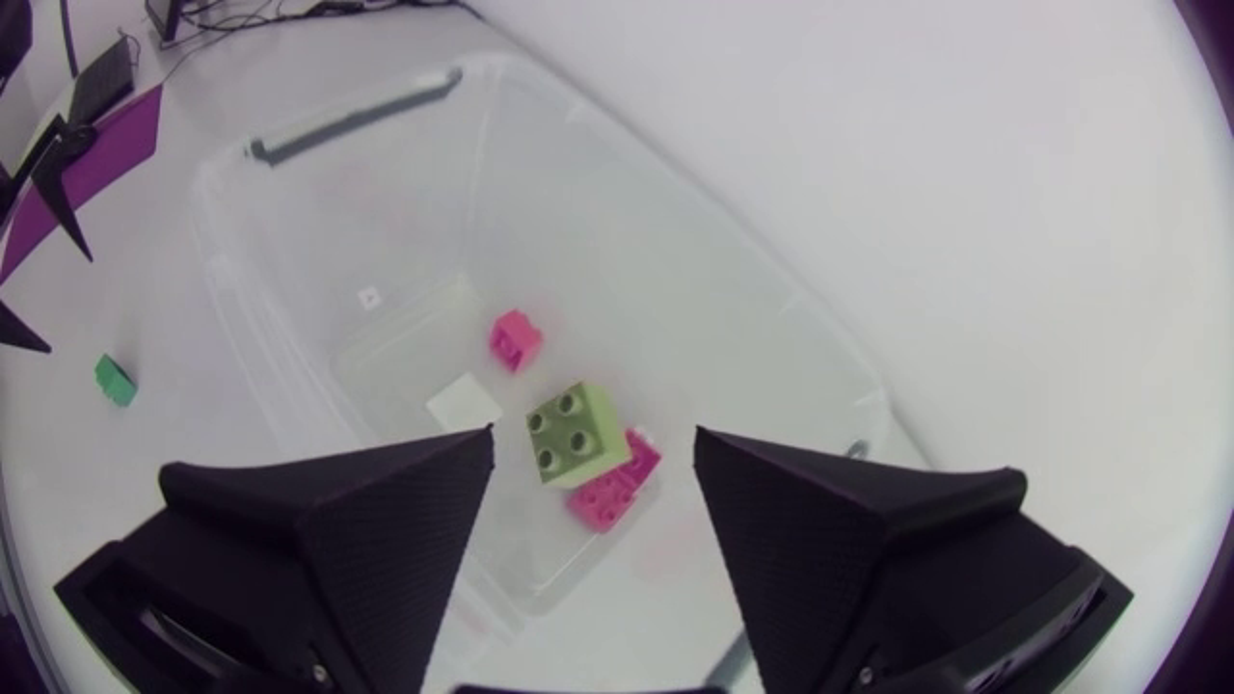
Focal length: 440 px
how wide the green brick seen at x=581, y=446 is? (Unit: mm) 55 mm
